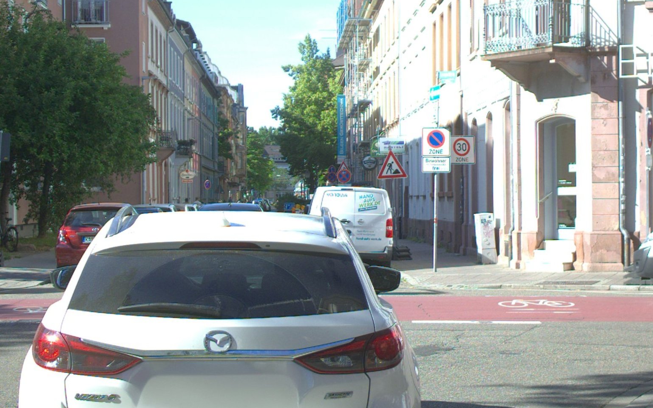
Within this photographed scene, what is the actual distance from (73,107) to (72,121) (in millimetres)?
589

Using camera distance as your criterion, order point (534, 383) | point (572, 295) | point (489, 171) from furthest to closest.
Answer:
point (489, 171) > point (572, 295) > point (534, 383)

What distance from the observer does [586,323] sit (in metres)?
16.9

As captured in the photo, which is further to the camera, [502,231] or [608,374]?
[502,231]

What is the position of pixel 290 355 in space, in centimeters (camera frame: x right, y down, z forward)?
(-14, 60, 582)

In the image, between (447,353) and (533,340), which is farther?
(533,340)

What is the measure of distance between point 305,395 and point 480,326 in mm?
10965

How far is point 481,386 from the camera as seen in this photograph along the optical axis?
38.4 ft

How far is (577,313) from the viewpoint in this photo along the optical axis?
714 inches

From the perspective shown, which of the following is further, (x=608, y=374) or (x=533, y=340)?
(x=533, y=340)

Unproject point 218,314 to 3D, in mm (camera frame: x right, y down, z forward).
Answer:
(-432, 441, 5846)

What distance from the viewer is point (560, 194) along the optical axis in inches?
1148

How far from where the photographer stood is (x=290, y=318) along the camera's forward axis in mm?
5895

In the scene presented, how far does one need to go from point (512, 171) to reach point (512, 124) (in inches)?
40.9

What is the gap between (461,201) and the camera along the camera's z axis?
43018 millimetres

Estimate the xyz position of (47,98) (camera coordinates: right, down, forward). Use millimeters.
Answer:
(-7783, -2931, 40681)

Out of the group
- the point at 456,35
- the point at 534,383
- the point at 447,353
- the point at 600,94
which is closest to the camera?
the point at 534,383

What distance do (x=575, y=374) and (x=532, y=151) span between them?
1719 cm

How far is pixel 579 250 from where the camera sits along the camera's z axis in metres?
28.6

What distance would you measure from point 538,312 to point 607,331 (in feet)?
7.62

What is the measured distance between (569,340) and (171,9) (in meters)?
63.9

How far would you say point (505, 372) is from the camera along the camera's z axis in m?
12.5

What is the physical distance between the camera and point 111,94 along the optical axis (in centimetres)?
4168
